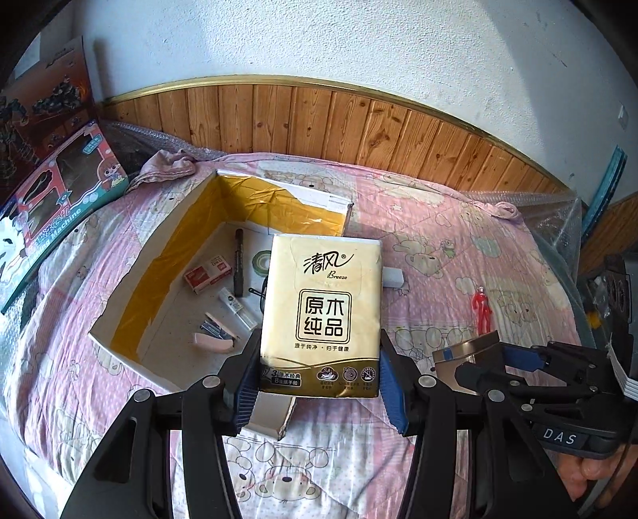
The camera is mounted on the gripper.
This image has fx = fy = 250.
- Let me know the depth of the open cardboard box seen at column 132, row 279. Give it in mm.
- 228 millimeters.
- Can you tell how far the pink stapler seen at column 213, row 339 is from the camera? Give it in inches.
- 11.2 inches.
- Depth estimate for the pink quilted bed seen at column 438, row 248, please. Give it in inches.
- 19.0 inches.
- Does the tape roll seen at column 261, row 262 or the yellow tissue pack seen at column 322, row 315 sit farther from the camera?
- The tape roll.
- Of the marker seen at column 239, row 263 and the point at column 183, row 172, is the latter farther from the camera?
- Yes.
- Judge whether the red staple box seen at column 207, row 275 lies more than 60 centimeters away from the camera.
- No.
